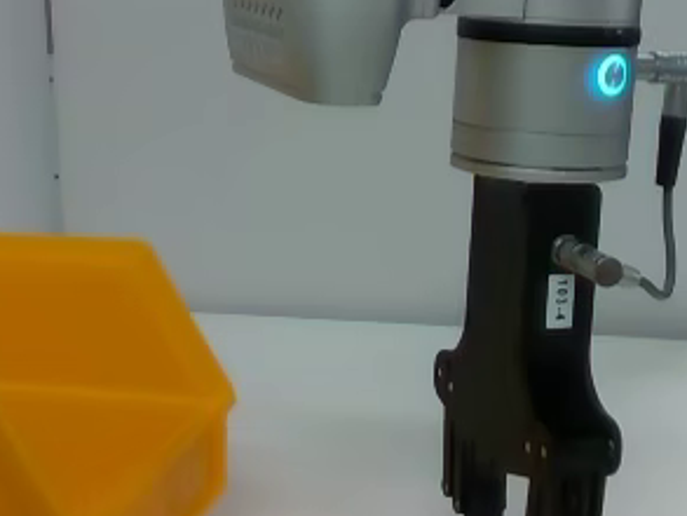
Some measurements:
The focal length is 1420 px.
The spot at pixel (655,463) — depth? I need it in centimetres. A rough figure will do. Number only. 64
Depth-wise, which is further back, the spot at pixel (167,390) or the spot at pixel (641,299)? spot at pixel (641,299)
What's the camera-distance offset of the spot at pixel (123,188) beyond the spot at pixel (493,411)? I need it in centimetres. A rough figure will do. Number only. 44
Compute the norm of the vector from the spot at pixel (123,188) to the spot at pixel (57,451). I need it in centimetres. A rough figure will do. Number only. 35
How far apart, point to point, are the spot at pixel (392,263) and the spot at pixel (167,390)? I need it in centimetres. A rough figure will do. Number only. 32
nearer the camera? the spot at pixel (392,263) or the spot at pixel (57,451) spot at pixel (57,451)
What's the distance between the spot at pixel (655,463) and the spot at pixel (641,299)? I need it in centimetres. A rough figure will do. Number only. 20
